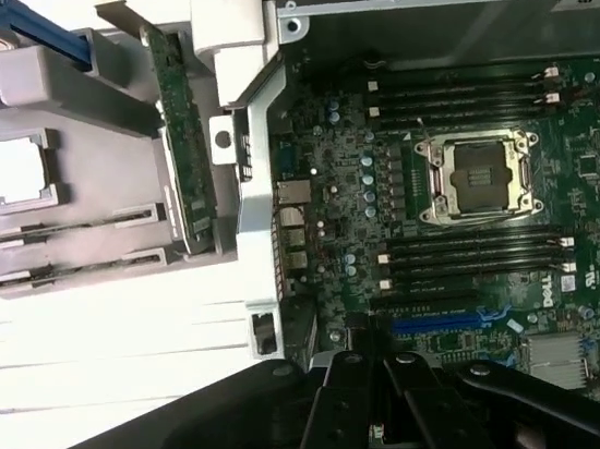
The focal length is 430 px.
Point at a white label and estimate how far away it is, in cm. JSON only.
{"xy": [583, 5], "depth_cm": 24.8}
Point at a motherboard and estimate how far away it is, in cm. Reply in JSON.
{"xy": [466, 204], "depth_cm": 35.1}
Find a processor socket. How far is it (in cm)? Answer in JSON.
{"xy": [478, 169], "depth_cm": 35.2}
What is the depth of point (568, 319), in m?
0.357
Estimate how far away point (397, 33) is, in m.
0.275
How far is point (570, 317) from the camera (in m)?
0.357
